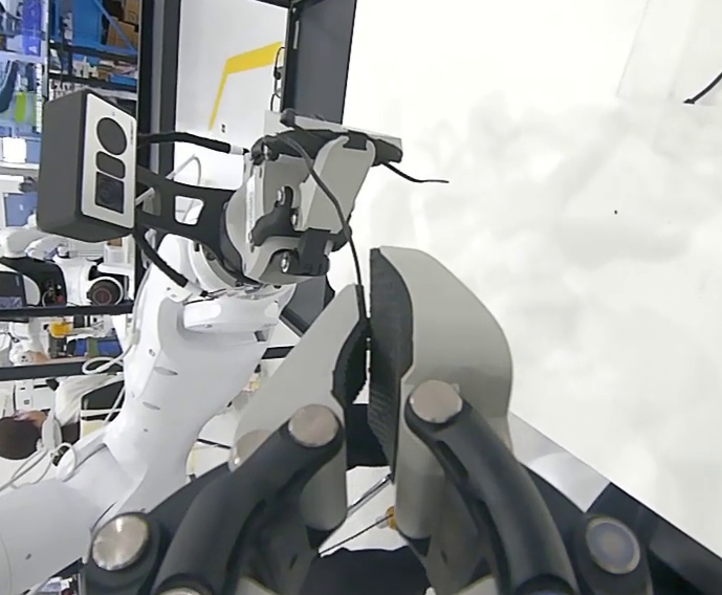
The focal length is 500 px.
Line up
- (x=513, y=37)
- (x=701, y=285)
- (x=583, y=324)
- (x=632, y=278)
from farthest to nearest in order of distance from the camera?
(x=513, y=37), (x=583, y=324), (x=632, y=278), (x=701, y=285)

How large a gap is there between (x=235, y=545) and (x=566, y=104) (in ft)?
1.098

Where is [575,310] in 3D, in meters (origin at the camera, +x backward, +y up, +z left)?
(-0.325, -0.013, -0.140)

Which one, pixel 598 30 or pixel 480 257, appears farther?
pixel 480 257

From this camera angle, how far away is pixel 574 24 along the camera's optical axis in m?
0.309

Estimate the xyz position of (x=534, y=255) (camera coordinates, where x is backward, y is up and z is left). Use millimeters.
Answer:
(-352, 26, -123)

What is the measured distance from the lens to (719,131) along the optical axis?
0.779 ft

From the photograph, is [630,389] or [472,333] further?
[630,389]

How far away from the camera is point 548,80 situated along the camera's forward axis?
33.1 centimetres

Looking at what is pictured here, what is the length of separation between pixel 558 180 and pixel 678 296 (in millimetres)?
111

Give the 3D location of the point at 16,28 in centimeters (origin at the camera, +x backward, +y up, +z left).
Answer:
(-395.0, 218.1, 287.0)

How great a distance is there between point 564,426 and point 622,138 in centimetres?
19.2

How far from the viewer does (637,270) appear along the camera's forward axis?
0.933 feet

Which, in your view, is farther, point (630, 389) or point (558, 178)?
point (558, 178)

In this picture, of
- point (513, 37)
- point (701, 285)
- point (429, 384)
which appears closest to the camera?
point (429, 384)

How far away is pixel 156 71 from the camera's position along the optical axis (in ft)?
3.014

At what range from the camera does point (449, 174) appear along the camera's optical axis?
1.414 ft

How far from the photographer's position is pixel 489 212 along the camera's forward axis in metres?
0.389

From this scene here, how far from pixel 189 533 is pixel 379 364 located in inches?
1.99

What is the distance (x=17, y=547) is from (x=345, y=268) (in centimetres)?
39.5

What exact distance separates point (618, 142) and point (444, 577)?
0.286 m

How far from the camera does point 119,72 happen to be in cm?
424.3

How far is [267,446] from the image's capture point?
0.267 feet
